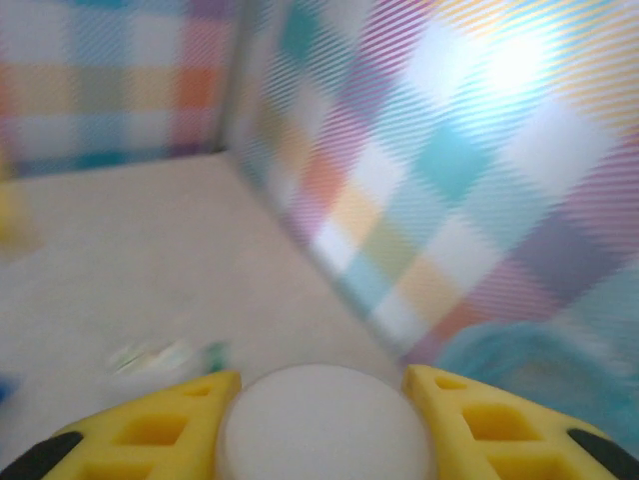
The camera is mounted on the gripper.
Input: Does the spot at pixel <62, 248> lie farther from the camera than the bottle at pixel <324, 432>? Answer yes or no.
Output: yes
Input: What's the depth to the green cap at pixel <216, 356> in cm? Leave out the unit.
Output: 49.1
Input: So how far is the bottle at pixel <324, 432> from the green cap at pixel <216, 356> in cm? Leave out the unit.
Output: 45.6
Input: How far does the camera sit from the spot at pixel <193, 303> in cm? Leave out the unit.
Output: 58.2
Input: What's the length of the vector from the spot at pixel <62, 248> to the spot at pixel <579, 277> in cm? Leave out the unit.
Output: 67.7
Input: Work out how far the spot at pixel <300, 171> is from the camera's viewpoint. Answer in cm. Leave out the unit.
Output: 73.1
